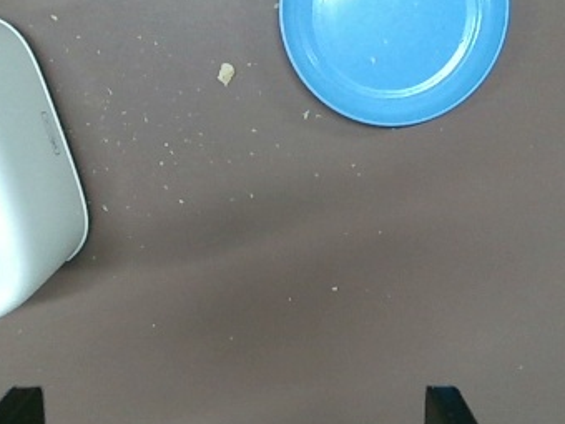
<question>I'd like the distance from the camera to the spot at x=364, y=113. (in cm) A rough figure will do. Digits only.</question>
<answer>57</answer>
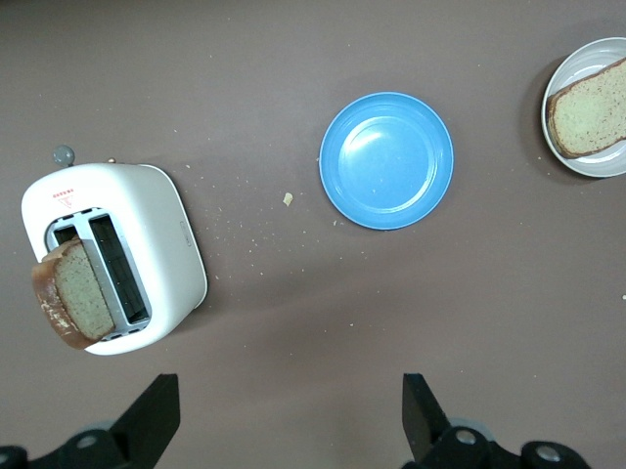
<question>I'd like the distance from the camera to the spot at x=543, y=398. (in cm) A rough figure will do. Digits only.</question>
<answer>64</answer>
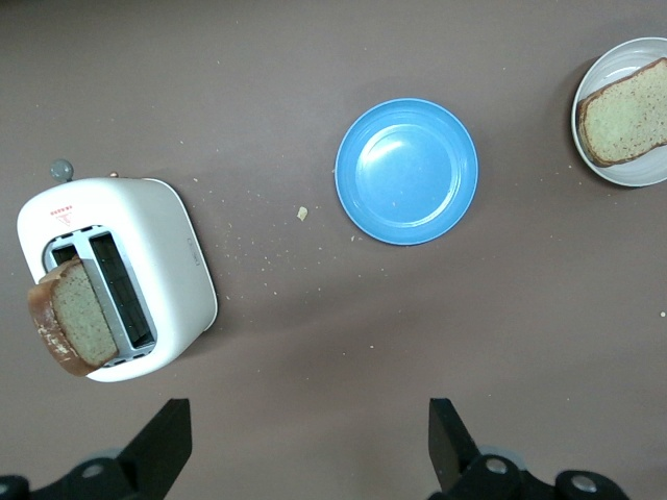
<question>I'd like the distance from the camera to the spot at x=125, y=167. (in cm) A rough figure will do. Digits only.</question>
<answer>56</answer>
